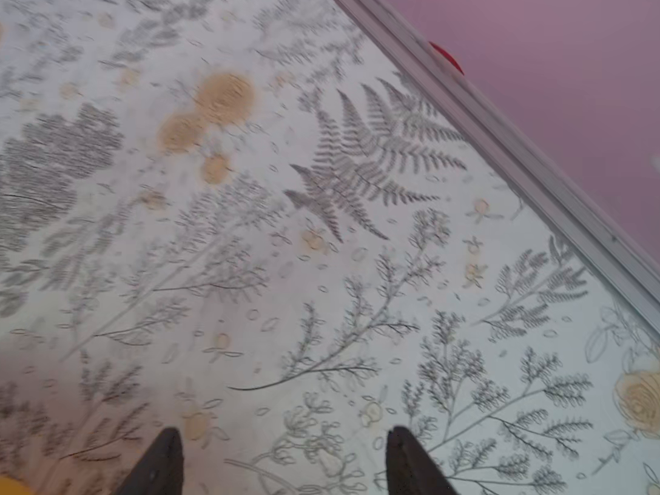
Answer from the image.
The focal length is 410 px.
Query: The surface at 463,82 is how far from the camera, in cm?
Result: 31.0
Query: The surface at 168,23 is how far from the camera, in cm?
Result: 31.0
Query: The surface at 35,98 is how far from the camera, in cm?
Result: 28.0
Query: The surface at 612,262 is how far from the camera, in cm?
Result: 26.9
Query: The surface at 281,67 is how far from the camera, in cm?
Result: 30.0
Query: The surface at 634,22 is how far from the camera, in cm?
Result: 22.8
